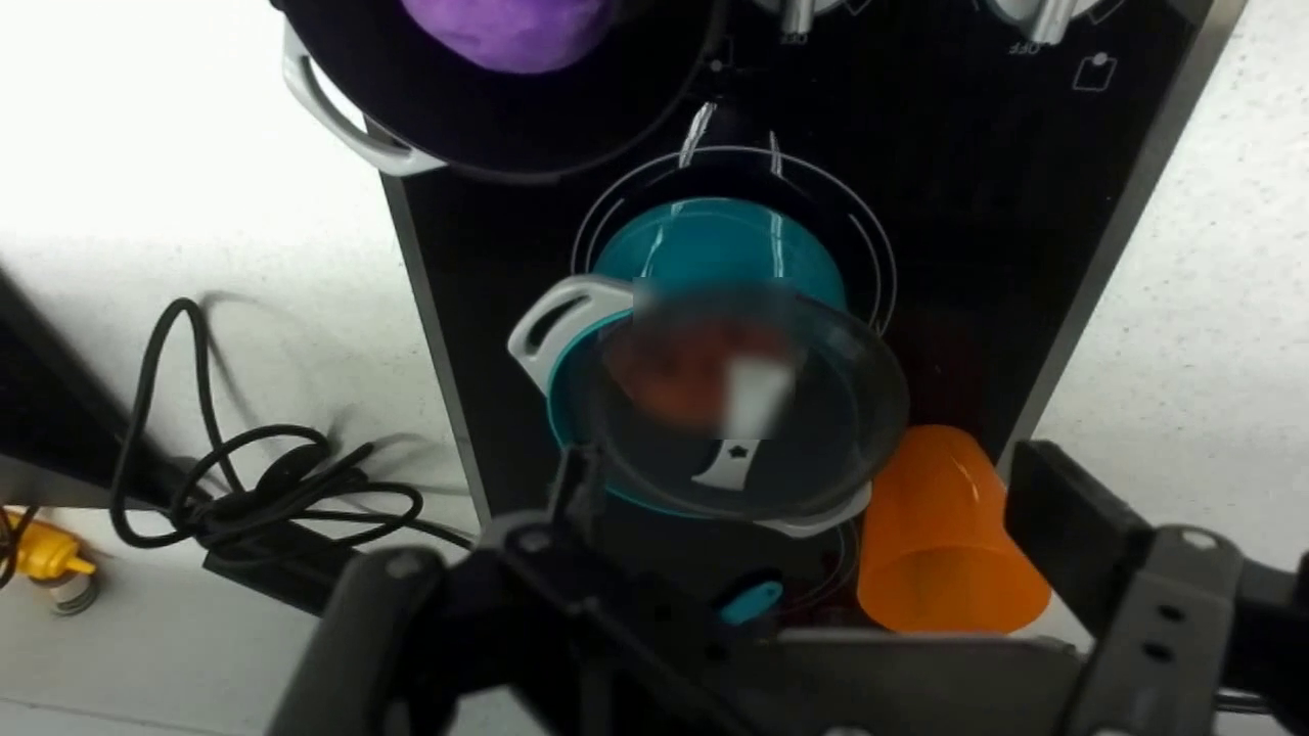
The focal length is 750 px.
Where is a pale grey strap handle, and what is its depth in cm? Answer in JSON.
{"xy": [397, 159], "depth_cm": 22.4}
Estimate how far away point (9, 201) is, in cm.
36.5
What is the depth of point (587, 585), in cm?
10.1
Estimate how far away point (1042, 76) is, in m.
0.25
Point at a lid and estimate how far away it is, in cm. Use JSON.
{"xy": [738, 395], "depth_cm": 24.8}
